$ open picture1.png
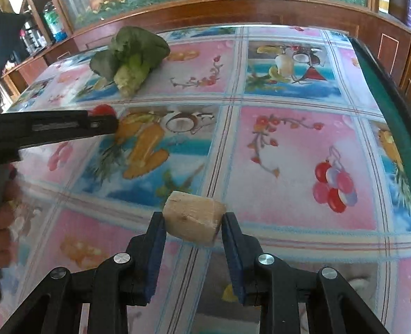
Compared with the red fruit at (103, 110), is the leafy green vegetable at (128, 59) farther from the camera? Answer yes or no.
yes
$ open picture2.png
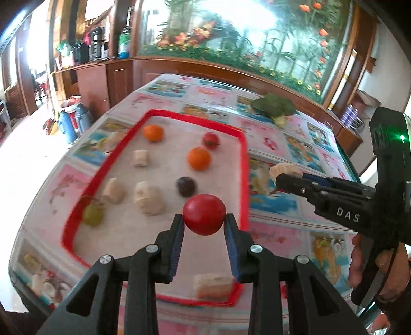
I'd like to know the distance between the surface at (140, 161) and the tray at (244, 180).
approximately 155 mm
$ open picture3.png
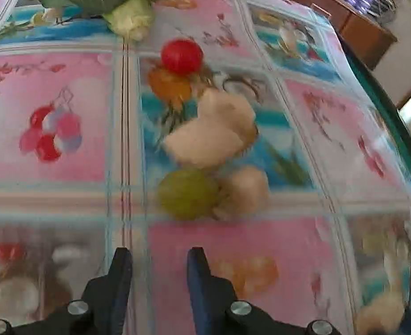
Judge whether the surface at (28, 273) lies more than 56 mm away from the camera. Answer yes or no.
yes
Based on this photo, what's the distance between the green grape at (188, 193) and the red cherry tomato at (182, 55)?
approximately 120 mm
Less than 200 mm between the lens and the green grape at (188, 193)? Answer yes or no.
yes
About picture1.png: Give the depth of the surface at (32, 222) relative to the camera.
approximately 165 mm
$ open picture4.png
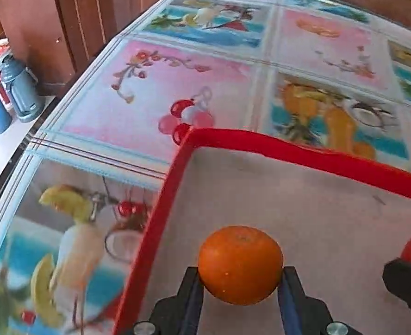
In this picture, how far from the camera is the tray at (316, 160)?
approximately 155 mm
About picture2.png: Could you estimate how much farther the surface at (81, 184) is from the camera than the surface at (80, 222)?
approximately 39 mm
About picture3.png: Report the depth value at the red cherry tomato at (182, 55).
approximately 194 mm
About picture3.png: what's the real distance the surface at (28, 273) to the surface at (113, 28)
approximately 205 mm
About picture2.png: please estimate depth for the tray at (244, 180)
approximately 222 mm
